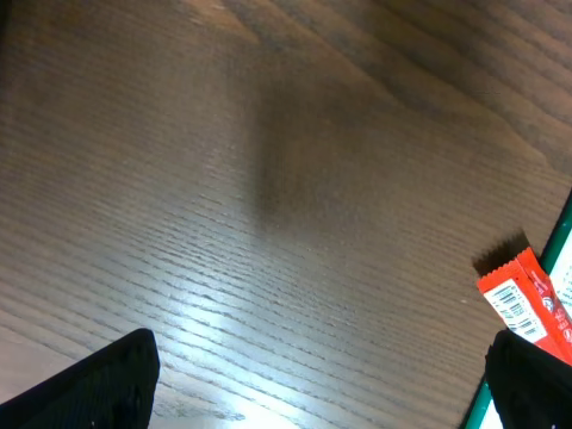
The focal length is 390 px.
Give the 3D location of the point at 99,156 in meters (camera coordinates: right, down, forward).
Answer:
(-0.090, -0.028, 0.197)

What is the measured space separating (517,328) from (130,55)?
0.23 meters

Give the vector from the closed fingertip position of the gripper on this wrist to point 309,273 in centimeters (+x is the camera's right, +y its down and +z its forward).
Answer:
(0.5, -0.4, 10.4)

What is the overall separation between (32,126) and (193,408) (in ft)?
0.53

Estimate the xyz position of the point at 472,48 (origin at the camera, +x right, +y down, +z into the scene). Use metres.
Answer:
(0.093, -0.083, 0.185)

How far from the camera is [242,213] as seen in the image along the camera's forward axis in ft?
0.65

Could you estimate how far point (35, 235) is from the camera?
0.20 m

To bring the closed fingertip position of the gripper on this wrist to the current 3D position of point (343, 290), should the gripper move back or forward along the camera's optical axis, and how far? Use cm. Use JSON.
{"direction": "forward", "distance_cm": 10.5}

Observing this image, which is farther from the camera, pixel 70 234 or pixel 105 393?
pixel 70 234

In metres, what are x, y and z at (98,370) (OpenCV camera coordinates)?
(-0.036, 0.030, 0.078)

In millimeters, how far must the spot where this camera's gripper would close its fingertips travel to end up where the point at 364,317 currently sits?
113

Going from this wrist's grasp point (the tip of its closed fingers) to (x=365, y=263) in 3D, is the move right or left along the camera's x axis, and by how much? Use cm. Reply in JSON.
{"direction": "right", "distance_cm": 3.3}

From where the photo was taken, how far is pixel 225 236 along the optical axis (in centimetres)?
19.9

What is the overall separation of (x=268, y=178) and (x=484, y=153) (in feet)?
0.36

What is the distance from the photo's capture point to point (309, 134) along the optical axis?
0.19 meters

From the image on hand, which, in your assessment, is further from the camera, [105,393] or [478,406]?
[478,406]

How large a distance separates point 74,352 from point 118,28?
163 millimetres

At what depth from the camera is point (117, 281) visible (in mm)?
203

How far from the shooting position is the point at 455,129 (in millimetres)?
189

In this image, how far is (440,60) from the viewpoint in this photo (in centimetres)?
18.6

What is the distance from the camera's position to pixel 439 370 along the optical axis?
0.20 meters

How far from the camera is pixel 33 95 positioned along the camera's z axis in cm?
19.5

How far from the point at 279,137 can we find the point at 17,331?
0.17 metres

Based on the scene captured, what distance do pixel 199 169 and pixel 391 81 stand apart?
104 millimetres
